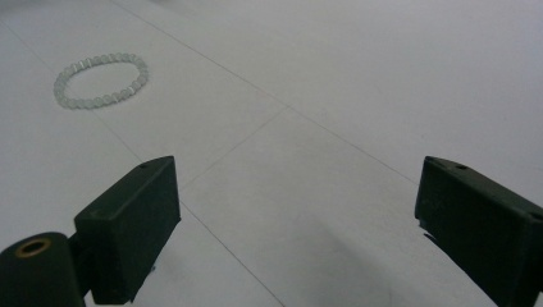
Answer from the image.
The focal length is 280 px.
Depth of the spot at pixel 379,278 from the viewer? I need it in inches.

About 4.8 in.

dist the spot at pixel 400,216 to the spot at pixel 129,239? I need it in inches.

About 4.9 in.

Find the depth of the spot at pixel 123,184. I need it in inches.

About 2.9 in.

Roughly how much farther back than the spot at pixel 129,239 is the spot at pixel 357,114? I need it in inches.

About 4.7 in.

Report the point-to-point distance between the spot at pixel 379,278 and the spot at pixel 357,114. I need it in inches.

About 4.0 in.

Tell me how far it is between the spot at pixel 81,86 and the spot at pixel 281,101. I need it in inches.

About 5.8 in.

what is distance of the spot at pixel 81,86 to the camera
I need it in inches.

About 8.0 in.

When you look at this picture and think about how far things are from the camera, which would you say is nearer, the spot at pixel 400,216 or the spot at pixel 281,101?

The spot at pixel 400,216.

